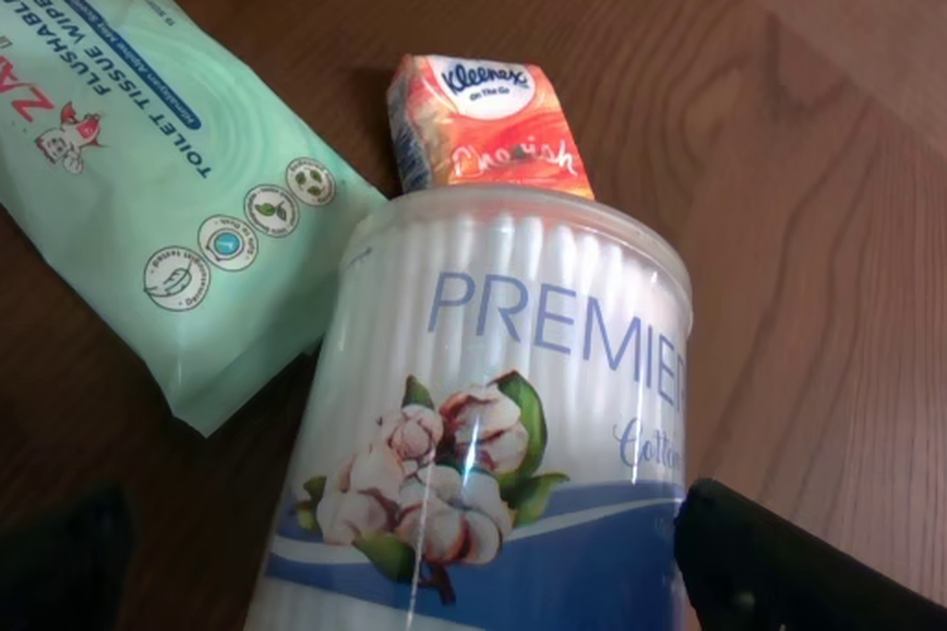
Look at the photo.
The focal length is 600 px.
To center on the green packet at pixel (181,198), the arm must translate left.
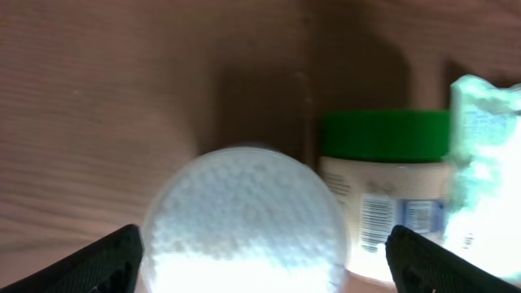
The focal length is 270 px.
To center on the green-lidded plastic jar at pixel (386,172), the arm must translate right.
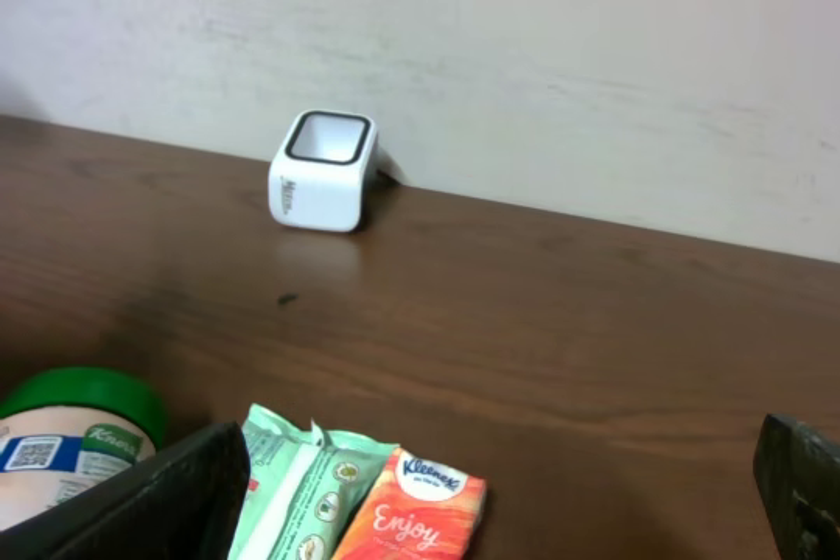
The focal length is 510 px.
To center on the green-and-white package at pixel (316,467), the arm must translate left.
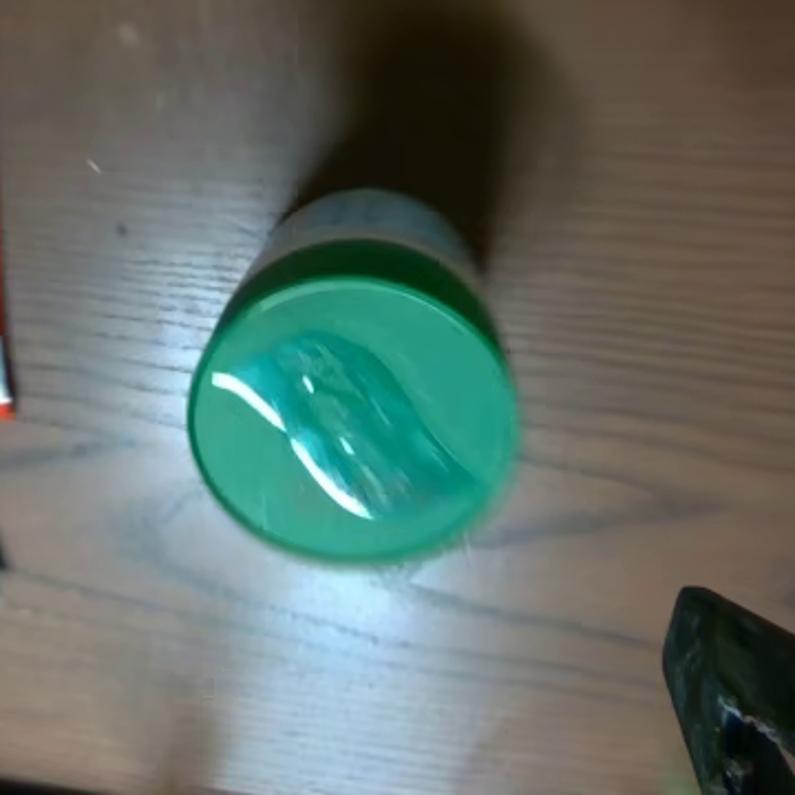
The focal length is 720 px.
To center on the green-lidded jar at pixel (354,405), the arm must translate right.
